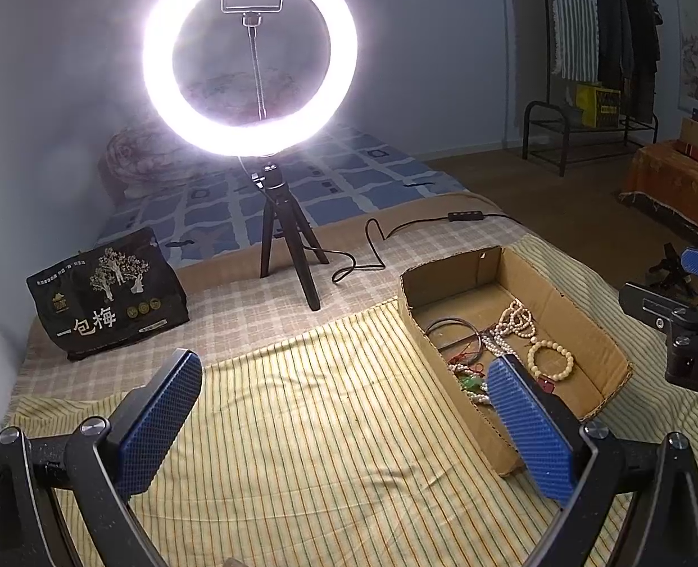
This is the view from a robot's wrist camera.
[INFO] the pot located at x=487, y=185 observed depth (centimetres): Not in the image
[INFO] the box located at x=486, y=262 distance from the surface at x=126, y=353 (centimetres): 53.1
